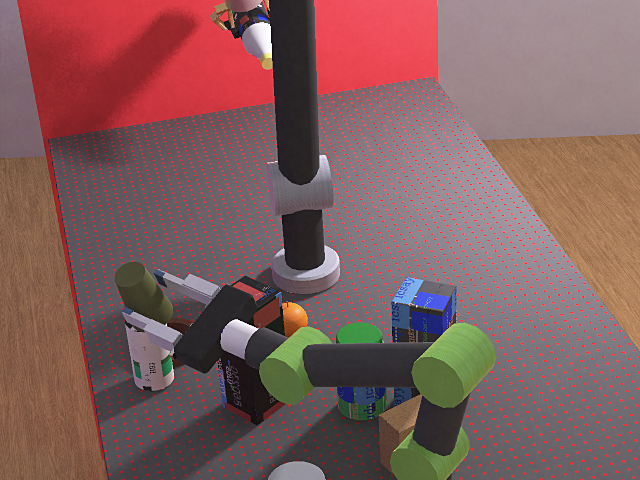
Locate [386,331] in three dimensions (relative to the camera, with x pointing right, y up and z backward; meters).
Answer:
(0.108, -0.149, -2.227)

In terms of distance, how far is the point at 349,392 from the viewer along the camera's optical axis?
2012 mm

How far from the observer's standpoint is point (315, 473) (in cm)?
175.1

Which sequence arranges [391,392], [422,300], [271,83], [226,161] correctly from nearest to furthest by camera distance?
[422,300], [391,392], [226,161], [271,83]

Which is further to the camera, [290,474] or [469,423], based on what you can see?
[469,423]

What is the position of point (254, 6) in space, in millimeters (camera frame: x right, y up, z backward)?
(-122, 434, -2544)

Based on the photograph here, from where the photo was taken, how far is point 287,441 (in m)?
2.013

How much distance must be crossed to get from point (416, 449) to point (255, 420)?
39.7 cm

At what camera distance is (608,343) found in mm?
2168

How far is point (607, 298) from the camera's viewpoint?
12.393ft

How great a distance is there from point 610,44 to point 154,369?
8.836ft

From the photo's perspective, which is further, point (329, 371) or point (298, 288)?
point (298, 288)

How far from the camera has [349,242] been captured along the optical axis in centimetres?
245.7

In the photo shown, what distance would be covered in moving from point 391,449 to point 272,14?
26.00 inches

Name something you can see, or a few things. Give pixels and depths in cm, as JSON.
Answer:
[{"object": "cup", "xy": [142, 293], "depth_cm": 191.6}]

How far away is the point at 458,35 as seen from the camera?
437.0cm

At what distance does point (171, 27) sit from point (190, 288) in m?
1.013

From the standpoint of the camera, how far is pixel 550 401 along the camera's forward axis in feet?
6.748
